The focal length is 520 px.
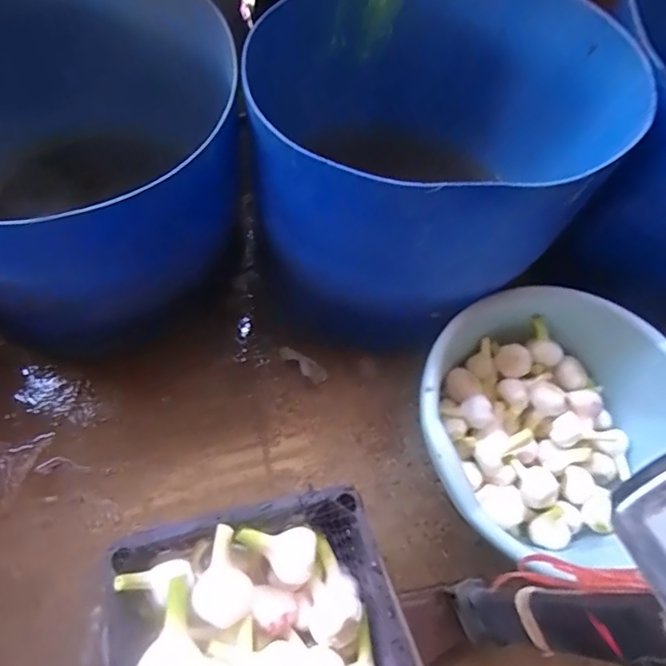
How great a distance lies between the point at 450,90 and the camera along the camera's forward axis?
107.4 centimetres

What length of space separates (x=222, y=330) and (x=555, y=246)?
61.2 centimetres

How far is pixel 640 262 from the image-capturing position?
2.884 feet

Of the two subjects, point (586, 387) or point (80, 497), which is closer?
point (80, 497)

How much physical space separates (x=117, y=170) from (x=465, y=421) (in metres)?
0.945

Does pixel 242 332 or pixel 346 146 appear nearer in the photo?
pixel 242 332

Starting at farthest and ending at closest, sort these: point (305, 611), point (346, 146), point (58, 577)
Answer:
point (346, 146) > point (58, 577) > point (305, 611)

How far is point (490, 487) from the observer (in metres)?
0.904

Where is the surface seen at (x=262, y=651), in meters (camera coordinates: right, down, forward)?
(-0.080, 0.349, 0.590)

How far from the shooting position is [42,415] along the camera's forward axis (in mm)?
899

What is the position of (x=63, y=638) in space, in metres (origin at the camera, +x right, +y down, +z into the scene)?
(-0.407, 0.459, 0.777)

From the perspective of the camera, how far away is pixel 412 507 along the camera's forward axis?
0.937 meters

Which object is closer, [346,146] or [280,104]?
[280,104]

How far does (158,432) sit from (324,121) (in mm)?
711

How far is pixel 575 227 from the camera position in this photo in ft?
2.999

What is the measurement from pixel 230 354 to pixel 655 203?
74.9cm

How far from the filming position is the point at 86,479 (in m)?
0.877

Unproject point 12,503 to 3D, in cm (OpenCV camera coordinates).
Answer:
(-53.4, 28.4, 83.5)

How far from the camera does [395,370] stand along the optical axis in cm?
101.6

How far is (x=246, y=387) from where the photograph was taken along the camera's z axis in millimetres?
964

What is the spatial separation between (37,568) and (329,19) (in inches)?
40.86

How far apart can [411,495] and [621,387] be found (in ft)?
1.315

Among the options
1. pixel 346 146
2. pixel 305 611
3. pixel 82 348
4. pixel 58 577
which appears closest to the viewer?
pixel 305 611
